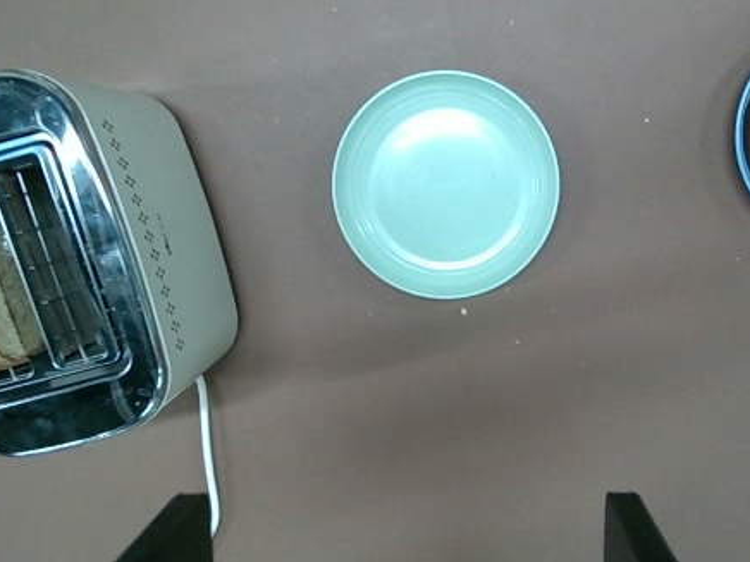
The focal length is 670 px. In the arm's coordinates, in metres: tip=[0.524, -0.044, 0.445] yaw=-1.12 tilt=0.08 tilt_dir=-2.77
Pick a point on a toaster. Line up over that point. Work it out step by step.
Toaster: at (78, 171)
Spot straight below the gripper: (444, 239)
Error right in the image ~ -0.227 m
Error up in the image ~ 0.074 m
Image right, in the arm's axes = (cos(yaw), sin(yaw)) = (cos(-1.12), sin(-1.12)) = (0.436, -0.900)
Image up, in the arm's axes = (-sin(yaw), cos(yaw)) = (0.900, 0.436)
Move = error right * image right + error up * image up = -0.227 * (0.436, -0.900) + 0.074 * (0.900, 0.436) = (-0.032, 0.237) m
New position = tip + move = (0.524, -0.044) + (-0.032, 0.237) = (0.492, 0.193) m
Distance to move = sqrt((-0.032)**2 + 0.237**2) = 0.239 m
Lined up already (within 0.02 m)? 0.239 >= 0.02, so no
